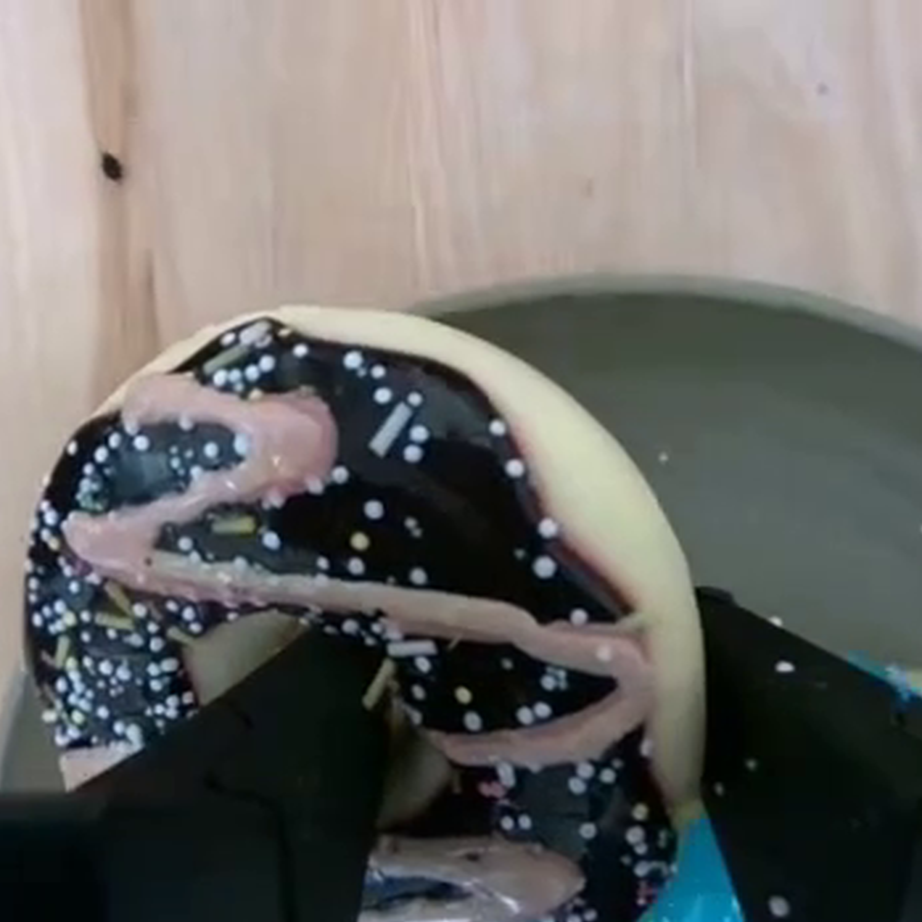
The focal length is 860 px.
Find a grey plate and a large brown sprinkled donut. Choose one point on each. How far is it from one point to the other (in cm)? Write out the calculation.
Grey plate: pixel (907, 508), depth ≈ 12.8 cm
Large brown sprinkled donut: pixel (336, 471), depth ≈ 8.1 cm
Offset across the image ≈ 8.0 cm
Depth offset = 12.8 - 8.1 = 4.7 cm
Straight-line distance = sqrt(offset across the image^2 + depth offset^2) = sqrt(8.0^2 + 4.7^2) = 9.3 cm
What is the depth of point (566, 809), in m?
0.08
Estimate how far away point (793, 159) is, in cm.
13.0
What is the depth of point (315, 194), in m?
0.14
